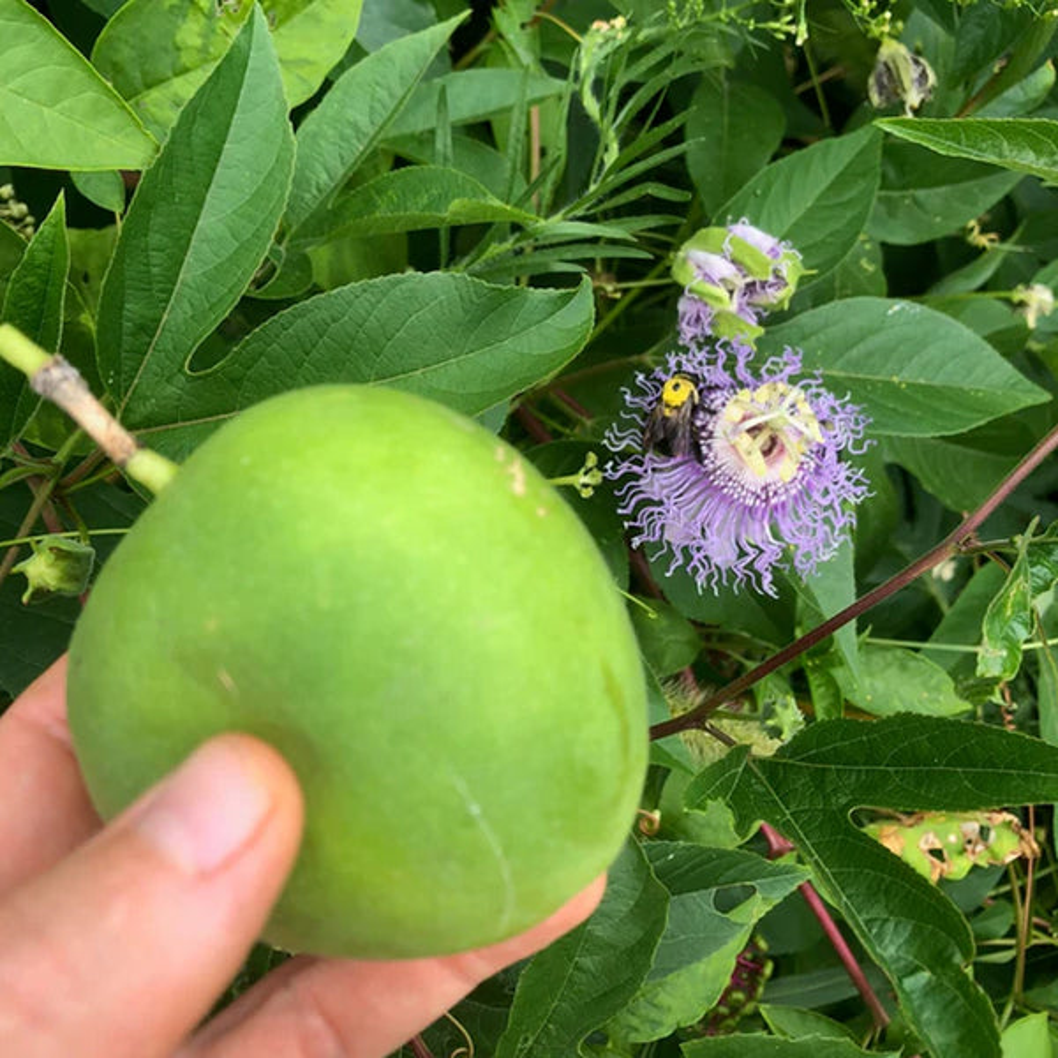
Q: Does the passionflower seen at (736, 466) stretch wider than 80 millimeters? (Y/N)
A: N
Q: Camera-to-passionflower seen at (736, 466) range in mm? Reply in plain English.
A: About 344 millimeters.
